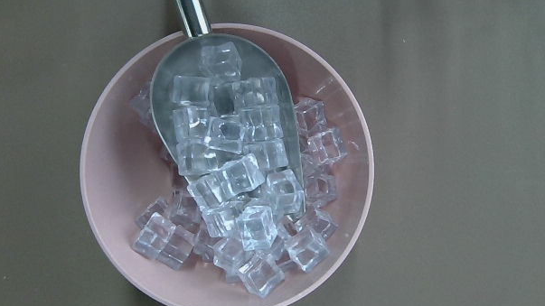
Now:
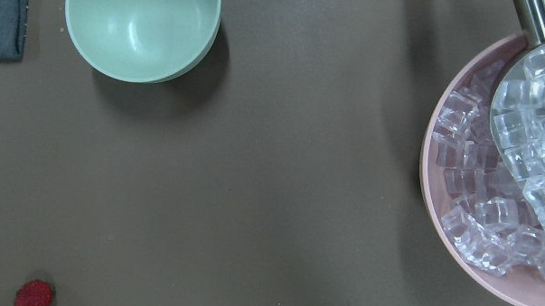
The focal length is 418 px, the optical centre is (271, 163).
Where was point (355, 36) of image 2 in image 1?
[113, 19]
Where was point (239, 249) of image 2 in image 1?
out of view
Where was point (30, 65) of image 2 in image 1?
out of view
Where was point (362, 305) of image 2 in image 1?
[85, 287]
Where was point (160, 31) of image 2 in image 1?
out of view
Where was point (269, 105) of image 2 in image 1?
[20, 78]
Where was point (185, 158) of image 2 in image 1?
out of view
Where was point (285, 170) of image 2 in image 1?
[27, 145]
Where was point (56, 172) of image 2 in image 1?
out of view
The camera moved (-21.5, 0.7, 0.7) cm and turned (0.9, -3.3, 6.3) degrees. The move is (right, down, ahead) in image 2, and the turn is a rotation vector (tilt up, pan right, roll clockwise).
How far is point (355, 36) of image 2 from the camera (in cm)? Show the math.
In image 1: (113, 19)
Lens distortion: small
With the camera's turn undone = (113, 19) rotated by (-0.9, 3.3, -6.3) degrees = (127, 46)
Parallax in x = 127 - 355 = -228 px
Pixels from centre = 127 - 271 = -144 px
Depth = (focal length * move right - pixels from centre * move ahead) / parallax = (418 * (-21.5) - (-144) * 0.7) / (-228) = (-8987 - (-100.8)) / (-228) = -8886.2 / (-228) = 39.0 cm
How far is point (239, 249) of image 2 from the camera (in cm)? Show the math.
In image 1: out of view, so can't triangulate
Depth by eye: about 39.0 cm
